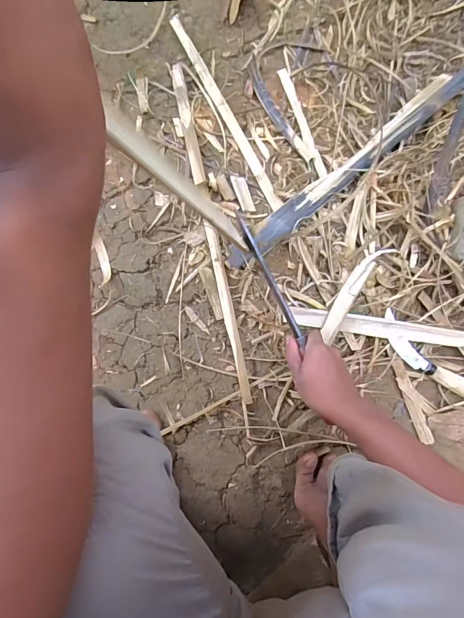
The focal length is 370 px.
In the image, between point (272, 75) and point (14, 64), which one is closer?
point (14, 64)

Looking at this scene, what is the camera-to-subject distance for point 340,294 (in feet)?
1.858

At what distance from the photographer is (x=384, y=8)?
0.671m

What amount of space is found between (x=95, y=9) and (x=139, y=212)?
1.399 ft

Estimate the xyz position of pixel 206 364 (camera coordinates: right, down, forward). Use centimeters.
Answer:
(-4.2, 9.2, 60.7)

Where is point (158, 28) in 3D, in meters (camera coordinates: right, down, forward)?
(-0.139, -0.526, 0.687)

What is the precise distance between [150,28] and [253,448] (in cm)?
78.2

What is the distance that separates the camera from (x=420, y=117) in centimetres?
59.4

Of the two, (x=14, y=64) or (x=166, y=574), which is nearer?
(x=14, y=64)

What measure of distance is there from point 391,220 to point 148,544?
20.48 inches

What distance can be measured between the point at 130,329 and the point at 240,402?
0.713ft

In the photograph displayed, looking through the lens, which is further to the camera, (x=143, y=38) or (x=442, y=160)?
(x=143, y=38)

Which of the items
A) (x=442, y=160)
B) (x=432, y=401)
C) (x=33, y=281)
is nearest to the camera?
(x=33, y=281)

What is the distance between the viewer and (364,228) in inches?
22.76

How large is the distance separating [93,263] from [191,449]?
35.4cm

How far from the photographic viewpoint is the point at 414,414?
0.581 metres

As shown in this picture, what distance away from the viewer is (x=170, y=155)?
0.637 metres

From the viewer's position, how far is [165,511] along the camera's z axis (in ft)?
0.895

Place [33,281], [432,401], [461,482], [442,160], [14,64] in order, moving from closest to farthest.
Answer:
[14,64], [33,281], [461,482], [442,160], [432,401]

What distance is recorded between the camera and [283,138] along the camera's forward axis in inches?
24.93

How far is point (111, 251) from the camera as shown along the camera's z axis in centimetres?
62.3

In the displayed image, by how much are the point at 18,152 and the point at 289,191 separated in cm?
54.6

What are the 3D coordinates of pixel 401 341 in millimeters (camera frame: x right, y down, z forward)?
(266, 51, 575)
